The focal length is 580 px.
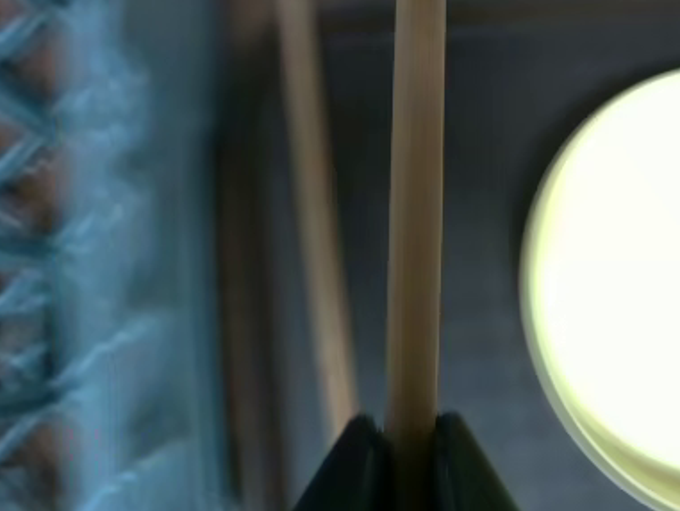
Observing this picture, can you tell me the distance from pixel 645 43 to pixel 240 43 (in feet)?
0.60

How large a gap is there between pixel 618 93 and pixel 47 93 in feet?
0.79

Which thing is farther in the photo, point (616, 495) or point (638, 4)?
point (638, 4)

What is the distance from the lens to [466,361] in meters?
0.23

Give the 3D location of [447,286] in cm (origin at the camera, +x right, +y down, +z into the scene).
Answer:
(4.5, 1.3, 23.9)

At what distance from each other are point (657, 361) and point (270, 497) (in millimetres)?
166

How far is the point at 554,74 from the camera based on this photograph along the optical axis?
0.814 ft

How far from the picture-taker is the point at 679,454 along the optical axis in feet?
0.74

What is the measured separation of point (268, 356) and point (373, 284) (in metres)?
0.05

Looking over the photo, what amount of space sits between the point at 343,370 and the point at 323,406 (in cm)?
1.6

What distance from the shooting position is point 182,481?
18.5 cm

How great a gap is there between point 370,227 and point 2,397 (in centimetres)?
15.3

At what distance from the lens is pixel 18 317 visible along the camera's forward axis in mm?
232

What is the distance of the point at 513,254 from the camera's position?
0.24 meters

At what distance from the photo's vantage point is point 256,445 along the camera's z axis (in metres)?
0.23

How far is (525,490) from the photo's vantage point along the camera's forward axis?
0.749 ft

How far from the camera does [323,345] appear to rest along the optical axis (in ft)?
0.78

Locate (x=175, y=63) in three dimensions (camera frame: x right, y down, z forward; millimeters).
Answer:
(-58, -68, 210)

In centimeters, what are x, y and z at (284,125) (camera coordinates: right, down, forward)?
(-2.3, -5.5, 25.0)

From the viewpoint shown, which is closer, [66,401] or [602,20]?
[66,401]
